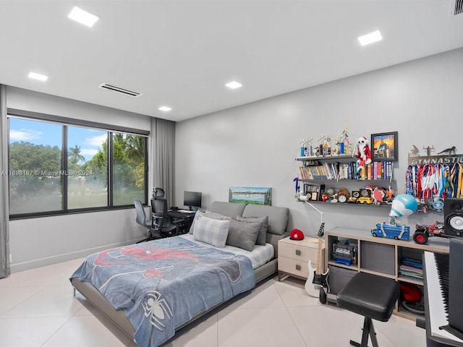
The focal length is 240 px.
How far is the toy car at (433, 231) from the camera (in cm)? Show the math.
Edge pixels: (413, 240), (449, 235)
Physical size ~ 34.5 cm
Size in pixels = sqrt((449 - 413)**2 + (240 - 235)**2) = 36 px
Distance = focal length * physical size / size in pixels = 240 * 34.5 / 36 = 230.0 cm
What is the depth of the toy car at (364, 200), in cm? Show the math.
Edge pixels: (357, 199), (373, 201)
Physical size ~ 19.2 cm
Size in pixels = sqrt((373 - 357)**2 + (201 - 199)**2) = 16 px
Distance = focal length * physical size / size in pixels = 240 * 19.2 / 16 = 288.0 cm
